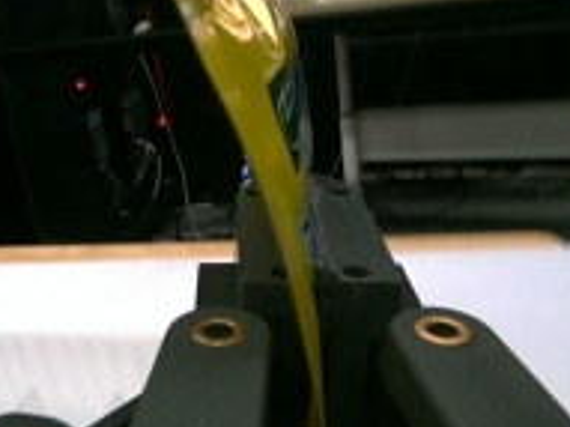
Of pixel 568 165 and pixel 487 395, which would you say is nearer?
pixel 487 395

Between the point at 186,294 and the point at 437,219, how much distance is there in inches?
59.55

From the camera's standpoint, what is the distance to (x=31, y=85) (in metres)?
1.518

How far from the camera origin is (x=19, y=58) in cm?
129.8

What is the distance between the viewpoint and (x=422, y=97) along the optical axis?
1955mm

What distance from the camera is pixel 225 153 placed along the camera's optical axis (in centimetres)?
208.7

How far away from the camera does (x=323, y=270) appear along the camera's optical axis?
8.4 centimetres

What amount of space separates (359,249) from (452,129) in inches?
68.53

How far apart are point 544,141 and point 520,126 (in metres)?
0.071

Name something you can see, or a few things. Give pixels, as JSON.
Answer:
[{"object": "pouch", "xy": [240, 10]}]

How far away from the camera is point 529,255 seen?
52.7cm

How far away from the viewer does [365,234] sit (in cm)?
9.2

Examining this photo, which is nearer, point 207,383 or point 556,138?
point 207,383

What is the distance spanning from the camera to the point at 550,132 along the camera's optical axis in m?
1.697

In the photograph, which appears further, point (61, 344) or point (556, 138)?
point (556, 138)

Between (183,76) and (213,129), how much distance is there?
7.76 inches

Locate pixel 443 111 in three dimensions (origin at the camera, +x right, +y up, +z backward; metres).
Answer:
(0.413, 0.269, -1.744)

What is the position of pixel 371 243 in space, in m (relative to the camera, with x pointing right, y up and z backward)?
(0.012, -0.004, -0.089)
